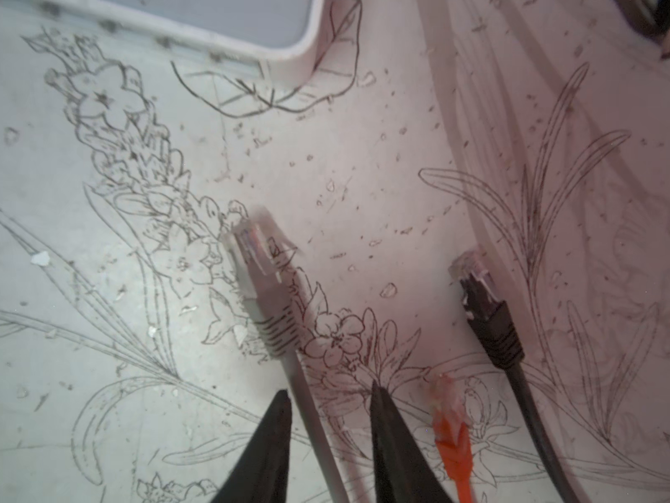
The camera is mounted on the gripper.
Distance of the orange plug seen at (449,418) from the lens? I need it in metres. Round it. Roughly 0.12m from the viewpoint.
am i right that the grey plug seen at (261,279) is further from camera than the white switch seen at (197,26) yes
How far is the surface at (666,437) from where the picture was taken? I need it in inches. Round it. It's about 5in away.
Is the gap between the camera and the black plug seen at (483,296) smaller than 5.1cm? no
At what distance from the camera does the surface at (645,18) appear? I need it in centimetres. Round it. Close to 10cm.
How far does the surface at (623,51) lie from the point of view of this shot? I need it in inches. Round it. It's roughly 4in from the lens.
